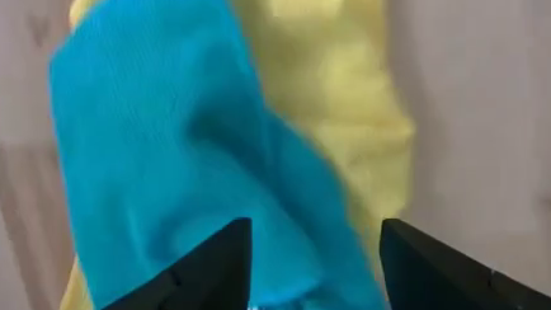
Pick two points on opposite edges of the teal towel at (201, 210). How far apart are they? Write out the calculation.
Real size ≈ 10.8 cm
Opposite edges: (79, 259), (324, 162)
Size in the image = √((324 − 79)² + (259 − 162)²) = 264 px
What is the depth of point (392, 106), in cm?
18.3
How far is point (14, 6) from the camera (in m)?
0.179
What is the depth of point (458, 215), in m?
0.212
